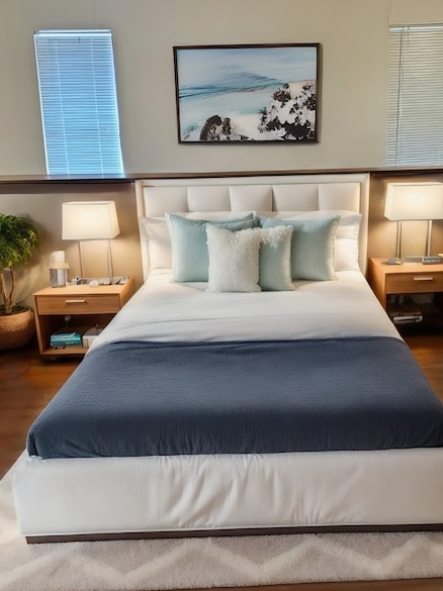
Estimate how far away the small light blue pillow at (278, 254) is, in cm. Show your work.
Edges: (275, 225), (276, 291)
Real size ≈ 37.9 cm
Apparent size = √((276 − 275)² + (291 − 225)²) = 66 px
Focal length ≈ 610 px
Depth = focal length × real size / apparent size = 610 × 37.9 / 66 = 350.3 cm
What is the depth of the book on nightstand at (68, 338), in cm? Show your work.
Edges: (49, 341), (82, 338)
Real size ≈ 21.6 cm
Apparent size = √((82 − 49)² + (341 − 338)²) = 33 px
Depth = focal length × real size / apparent size = 610 × 21.6 / 33 = 399.3 cm
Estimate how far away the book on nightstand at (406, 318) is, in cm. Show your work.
Edges: (391, 319), (423, 317)
Real size ≈ 22.2 cm
Apparent size = √((423 − 391)² + (319 − 317)²) = 32 px
Depth = focal length × real size / apparent size = 610 × 22.2 / 32 = 423.2 cm
